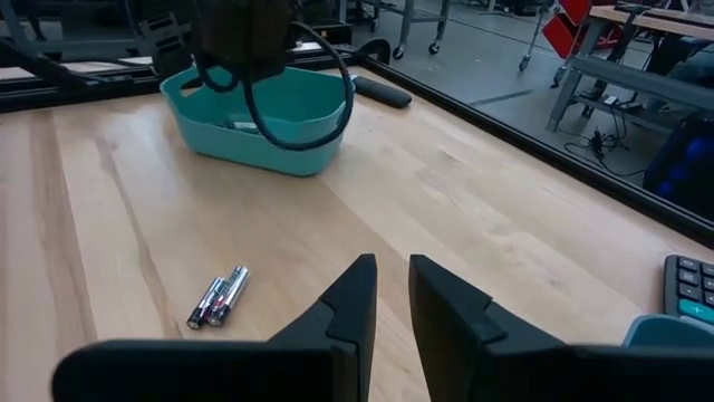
Query: Annotating this image, I draw a line starting at the battery at [202, 310] and ending at the gripper. Does it head right or left?
Result: right
Query: In the camera view, is neither 'the gripper is left of the battery at [202, 310]' nor 'the battery at [202, 310] is right of the gripper' false?
Result: no
